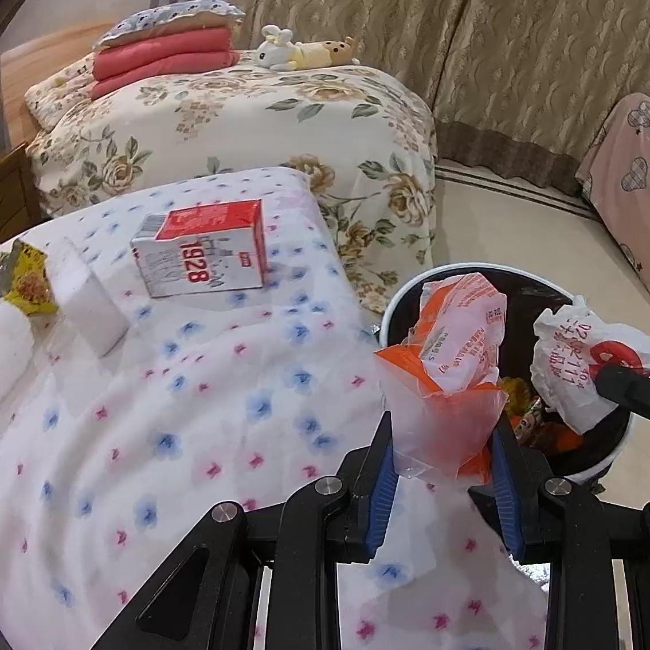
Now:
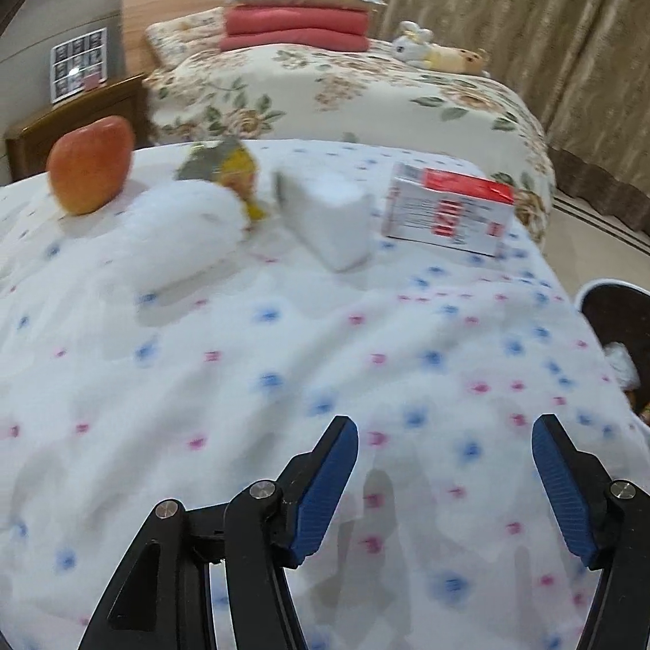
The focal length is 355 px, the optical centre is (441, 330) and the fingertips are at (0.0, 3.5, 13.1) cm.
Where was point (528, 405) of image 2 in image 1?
[265, 485]
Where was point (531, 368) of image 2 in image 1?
[278, 432]
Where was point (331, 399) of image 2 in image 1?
[90, 500]
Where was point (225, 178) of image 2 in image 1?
[20, 284]
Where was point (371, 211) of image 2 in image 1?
[99, 291]
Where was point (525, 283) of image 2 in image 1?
[290, 314]
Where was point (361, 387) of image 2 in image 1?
[107, 485]
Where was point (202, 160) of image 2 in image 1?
[5, 269]
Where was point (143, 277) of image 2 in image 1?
out of view
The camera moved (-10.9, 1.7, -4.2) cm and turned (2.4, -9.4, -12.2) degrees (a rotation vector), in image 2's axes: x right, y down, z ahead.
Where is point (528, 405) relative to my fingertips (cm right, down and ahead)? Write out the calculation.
In image 1: (265, 485)
Lens distortion: too large to triangulate
Estimated depth ≈ 17.5 cm
Right of the camera ≈ 4.4 cm
Down from the camera ≈ 3.8 cm
From the fingertips = (right, down, depth) - fingertips = (4.4, 3.8, 17.5) - (0.0, 3.5, 13.1) = (4.4, 0.3, 4.4) cm
Between the fingers? no
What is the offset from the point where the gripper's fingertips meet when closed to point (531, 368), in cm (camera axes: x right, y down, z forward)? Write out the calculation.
In image 1: (278, 432)
Lens distortion: too large to triangulate
Estimated depth ≈ 19.5 cm
Right of the camera ≈ 5.1 cm
Down from the camera ≈ 2.1 cm
From the fingertips = (right, down, depth) - fingertips = (5.1, 2.1, 19.5) - (0.0, 3.5, 13.1) = (5.1, -1.4, 6.4) cm
Between the fingers? no
